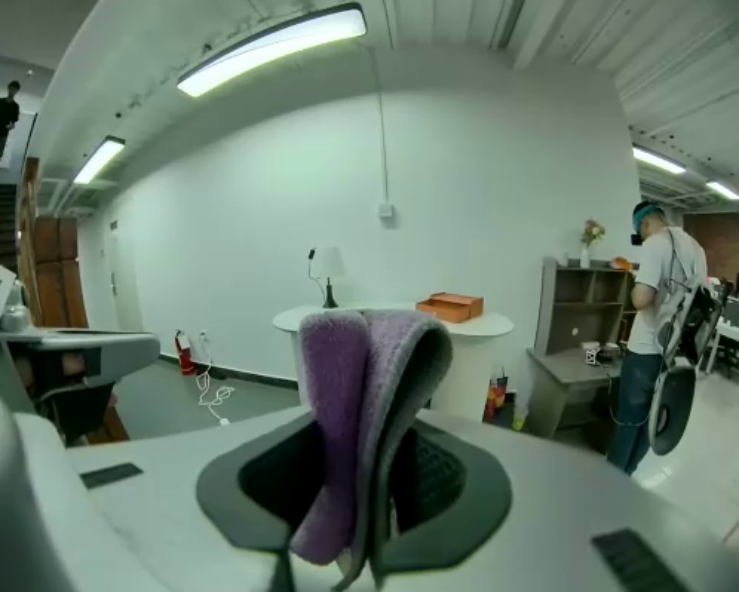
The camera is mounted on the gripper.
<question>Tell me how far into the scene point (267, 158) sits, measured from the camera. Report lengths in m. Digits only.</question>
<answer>1.424</answer>
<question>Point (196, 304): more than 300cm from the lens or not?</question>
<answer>No.</answer>
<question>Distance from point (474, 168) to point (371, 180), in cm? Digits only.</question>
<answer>64.3</answer>
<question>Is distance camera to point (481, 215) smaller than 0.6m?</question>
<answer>No.</answer>
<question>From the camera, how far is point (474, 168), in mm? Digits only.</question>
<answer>1207</answer>
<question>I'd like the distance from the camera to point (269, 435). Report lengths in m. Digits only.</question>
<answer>0.068</answer>
